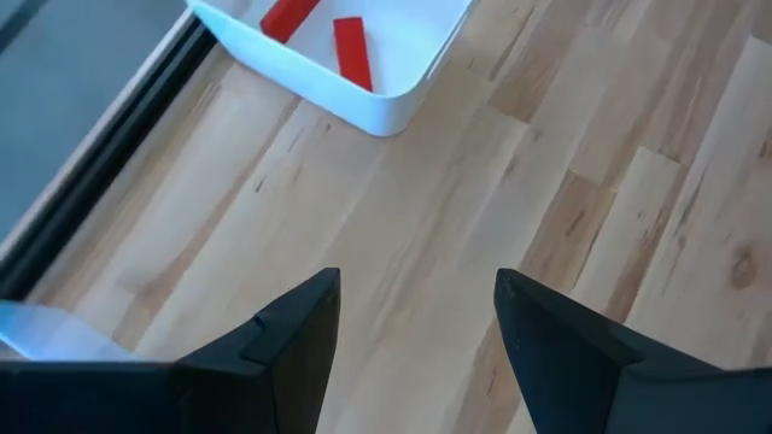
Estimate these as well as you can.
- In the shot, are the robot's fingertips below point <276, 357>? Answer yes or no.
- No.
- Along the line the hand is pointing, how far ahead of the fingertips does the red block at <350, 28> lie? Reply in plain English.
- Ignoring sideways offset, the red block at <350, 28> is ahead of the fingertips along the gripper's pointing direction by 26.6 cm.
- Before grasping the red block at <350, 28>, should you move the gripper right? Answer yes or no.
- no
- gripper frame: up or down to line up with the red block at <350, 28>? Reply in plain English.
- To aim directly at the red block at <350, 28>, the end effector must shift, in its own frame, up.
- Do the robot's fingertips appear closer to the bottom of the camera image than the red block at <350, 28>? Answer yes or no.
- Yes.
